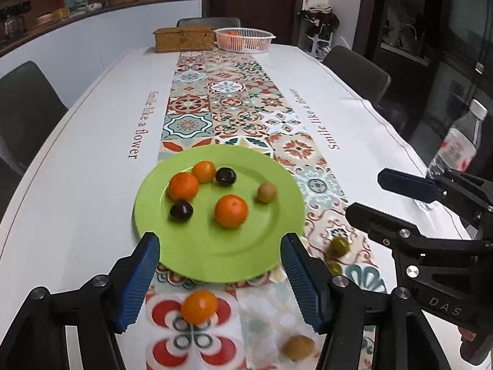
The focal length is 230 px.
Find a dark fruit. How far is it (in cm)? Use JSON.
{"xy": [182, 209], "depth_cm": 27.1}
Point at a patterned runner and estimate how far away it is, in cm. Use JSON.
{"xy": [229, 362], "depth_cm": 17.1}
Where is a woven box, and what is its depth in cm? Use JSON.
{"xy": [192, 37], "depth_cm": 83.4}
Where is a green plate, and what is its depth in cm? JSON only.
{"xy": [199, 249], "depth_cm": 25.5}
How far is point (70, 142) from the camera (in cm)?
41.8
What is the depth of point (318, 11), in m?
1.54
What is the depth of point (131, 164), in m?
0.37
